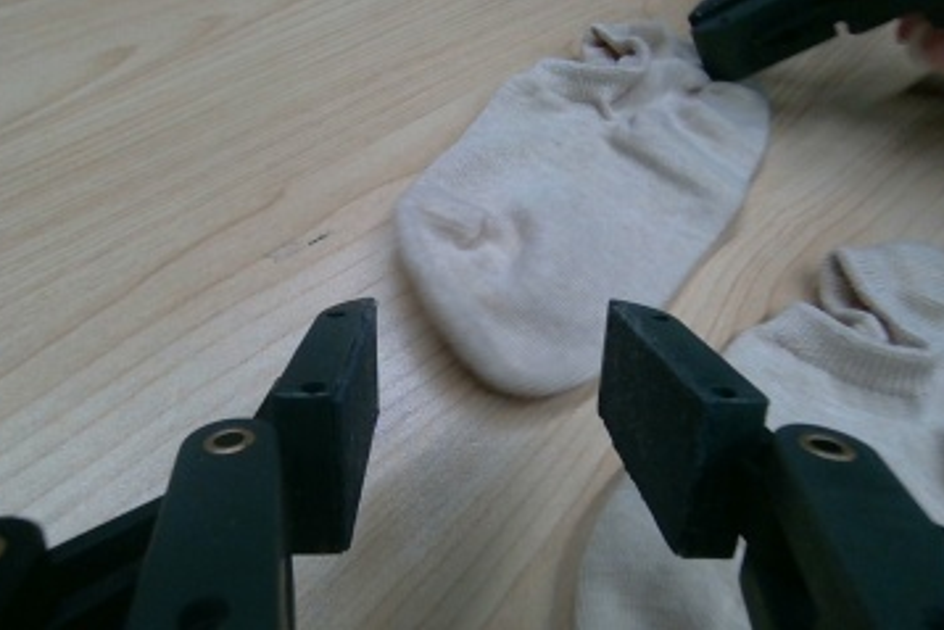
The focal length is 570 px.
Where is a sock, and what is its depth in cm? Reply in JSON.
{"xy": [565, 214], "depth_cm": 16.0}
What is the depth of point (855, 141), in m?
0.203
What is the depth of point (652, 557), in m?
0.114
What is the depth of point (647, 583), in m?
0.111
